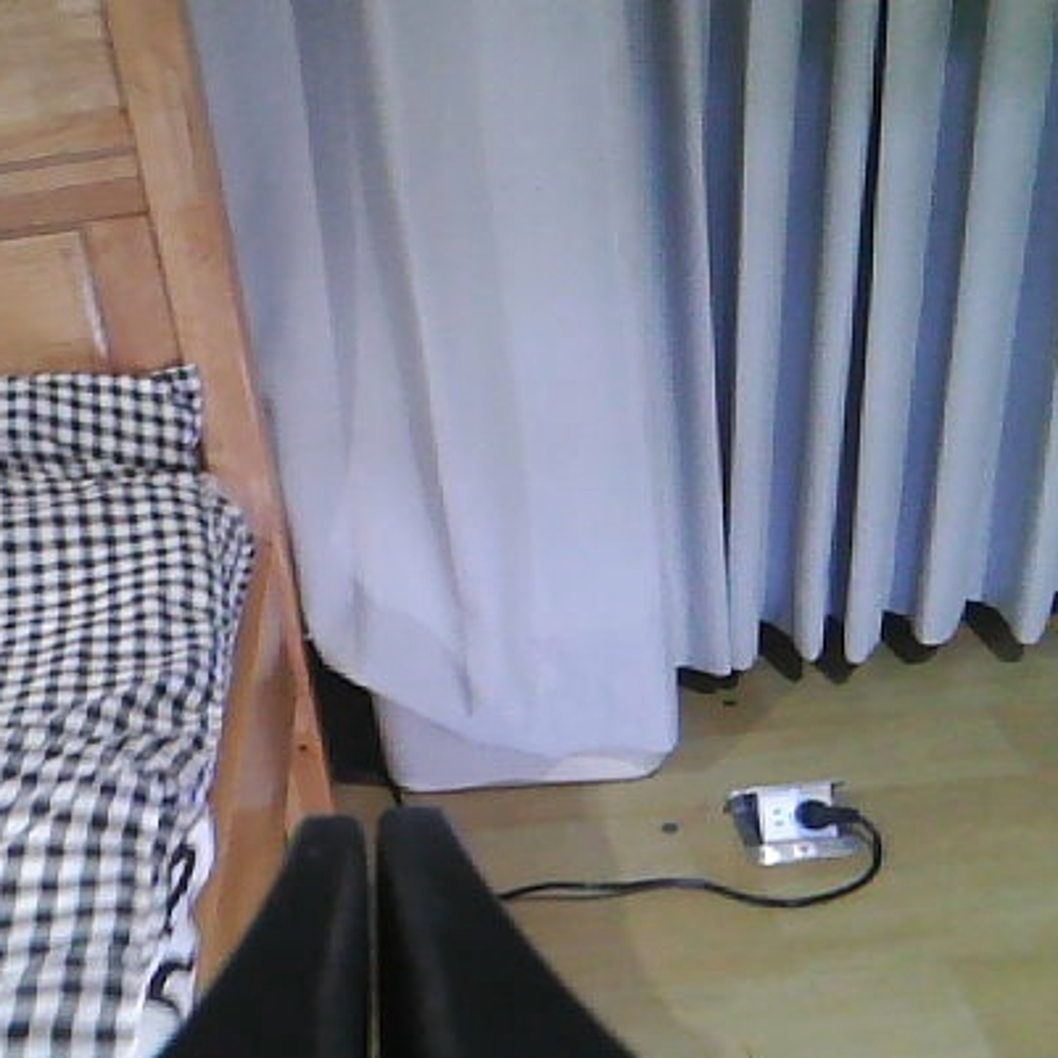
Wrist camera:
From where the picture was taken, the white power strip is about 1.429 m away.
